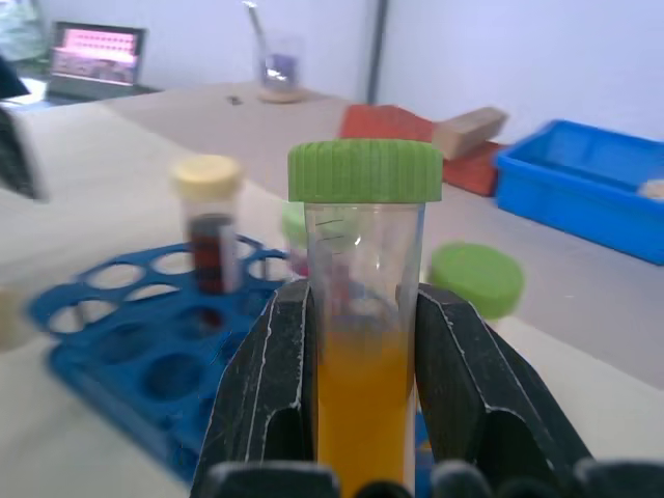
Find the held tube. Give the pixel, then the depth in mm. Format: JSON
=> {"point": [365, 312], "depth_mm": 82}
